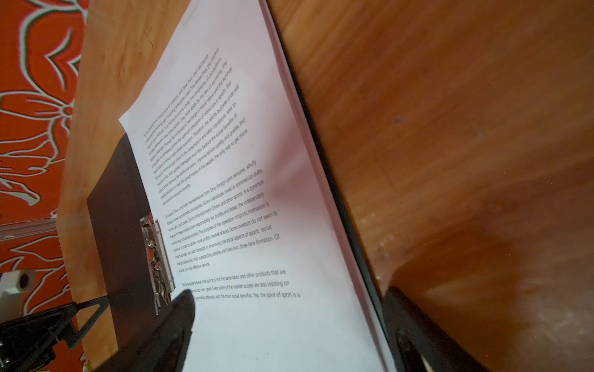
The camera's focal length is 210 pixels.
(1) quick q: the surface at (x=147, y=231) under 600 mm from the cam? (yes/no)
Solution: yes
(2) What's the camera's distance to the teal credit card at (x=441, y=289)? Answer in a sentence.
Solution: No teal credit card in view, so I can't say.
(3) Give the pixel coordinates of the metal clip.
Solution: (x=155, y=251)
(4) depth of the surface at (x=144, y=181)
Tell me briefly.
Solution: Depth: 236 mm.
